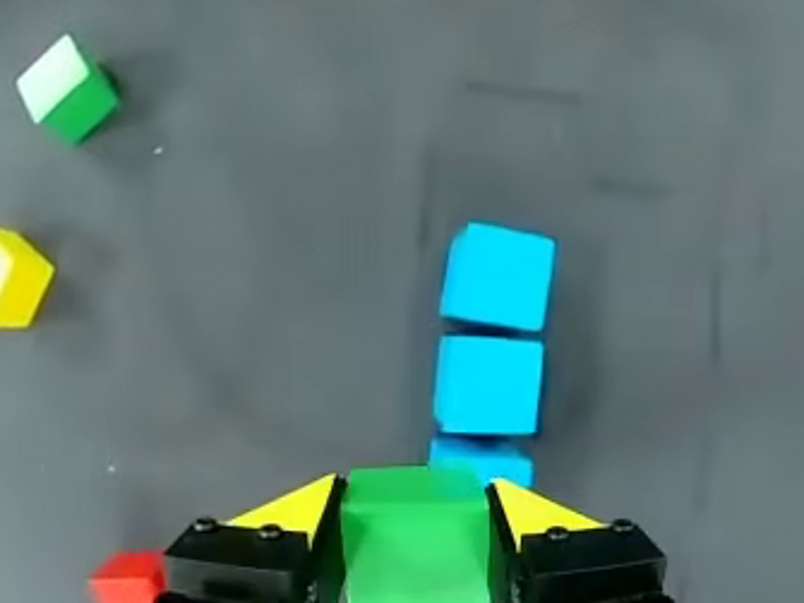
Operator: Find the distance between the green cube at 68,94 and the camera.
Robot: ~146 millimetres
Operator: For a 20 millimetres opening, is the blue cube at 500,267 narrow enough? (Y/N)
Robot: N
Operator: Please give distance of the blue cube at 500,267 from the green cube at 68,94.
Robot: ~175 millimetres
